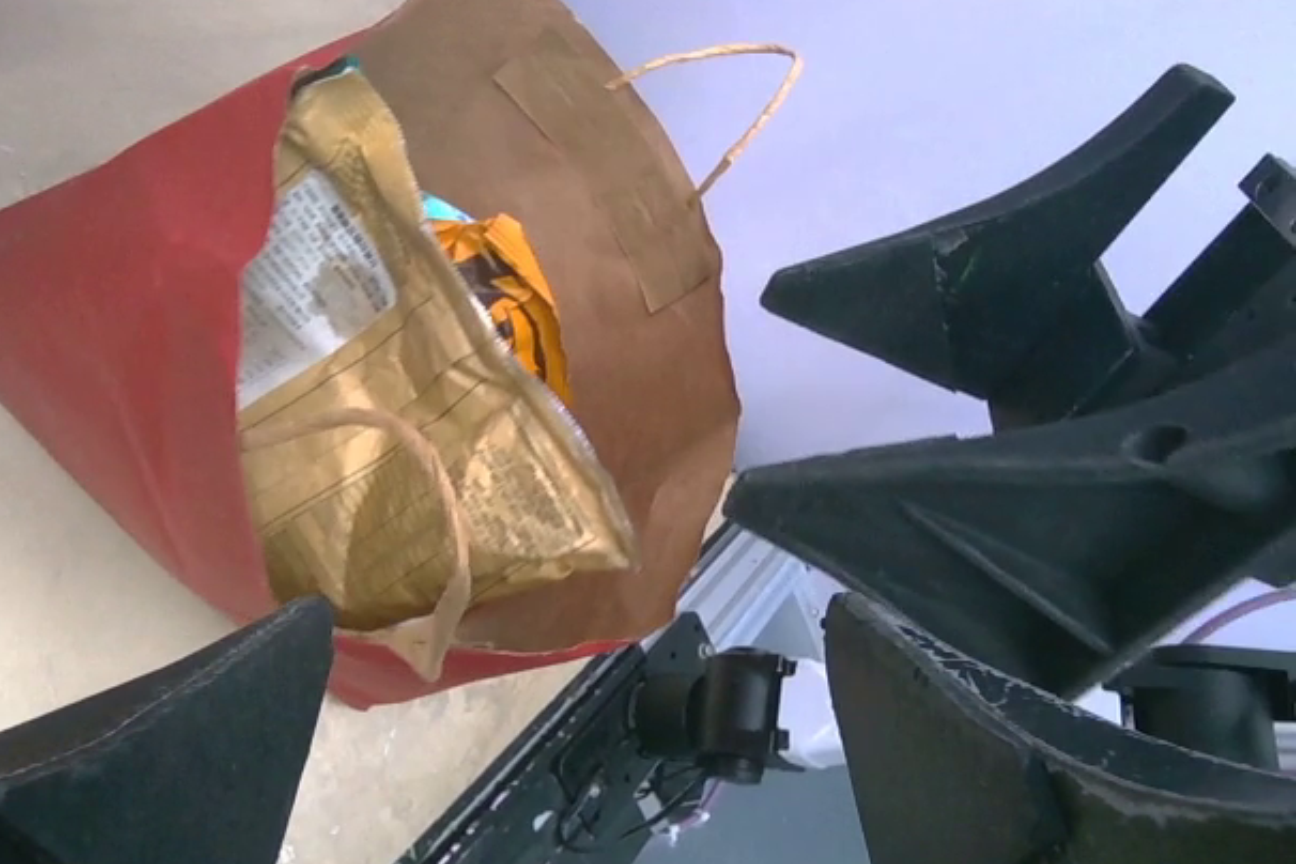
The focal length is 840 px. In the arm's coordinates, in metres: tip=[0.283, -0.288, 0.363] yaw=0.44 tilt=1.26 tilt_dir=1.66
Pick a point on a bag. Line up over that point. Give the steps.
Bag: pixel (86, 302)
Going straight down, the gripper lands at: (34, 667)
Error right in the image ≈ -0.039 m, after correcting for the viewing angle (in raw pixels, the point is right of the landing spot)
Error up in the image ≈ 0.114 m
Image right, in the arm's axes = (cos(yaw), sin(yaw)) = (cos(0.44), sin(0.44)) = (0.905, 0.426)
Image up, in the arm's axes = (-sin(yaw), cos(yaw)) = (-0.426, 0.905)
Move = error right × image right + error up × image up = -0.039 × (0.905, 0.426) + 0.114 × (-0.426, 0.905) = (-0.084, 0.087) m
New position = tip + move = (0.283, -0.288) + (-0.084, 0.087) = (0.199, -0.201) m
Length of the move = √((-0.084)² + 0.087²) = 0.121 m
Lined up already (within 0.02 m)? 0.121 ≥ 0.02, so no
